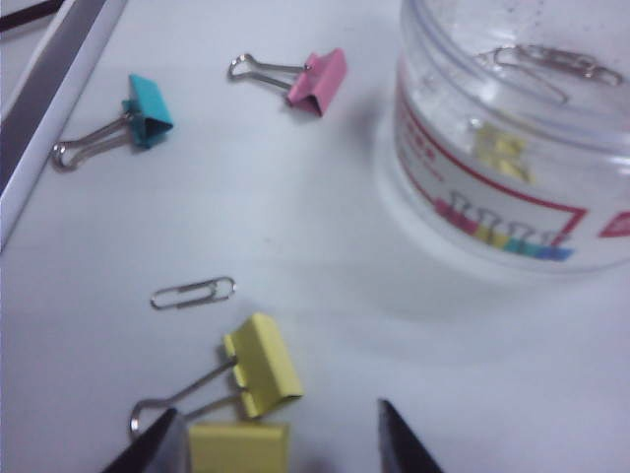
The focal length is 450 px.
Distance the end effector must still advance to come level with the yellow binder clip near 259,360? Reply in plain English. Approximately 0.030m.
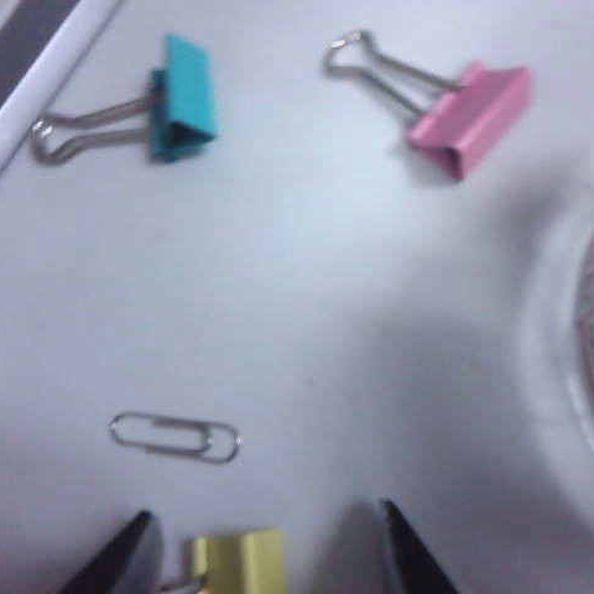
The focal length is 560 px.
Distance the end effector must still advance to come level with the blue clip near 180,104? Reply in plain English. Approximately 0.069m.
